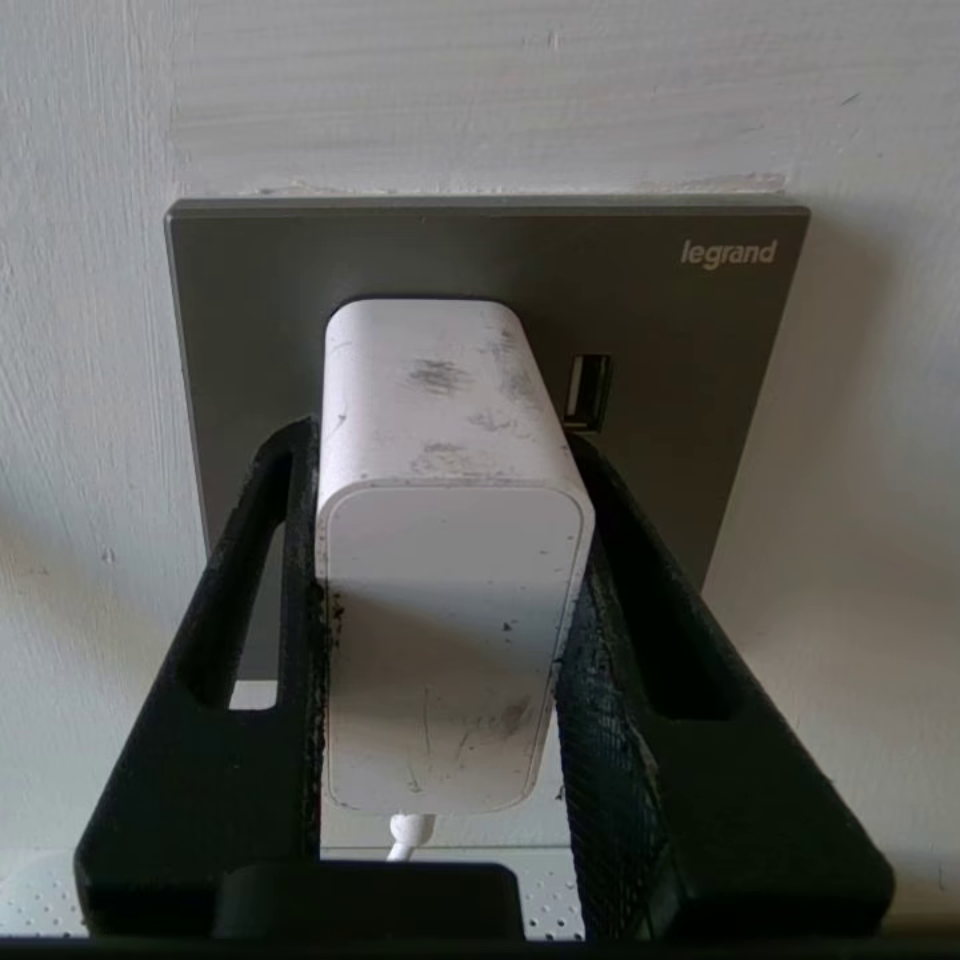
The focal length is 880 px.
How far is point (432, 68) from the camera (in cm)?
11.4
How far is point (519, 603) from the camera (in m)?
0.099
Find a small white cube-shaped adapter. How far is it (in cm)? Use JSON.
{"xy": [455, 515], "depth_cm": 9.3}
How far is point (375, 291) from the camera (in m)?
0.123
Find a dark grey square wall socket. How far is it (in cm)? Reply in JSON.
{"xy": [639, 282], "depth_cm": 12.1}
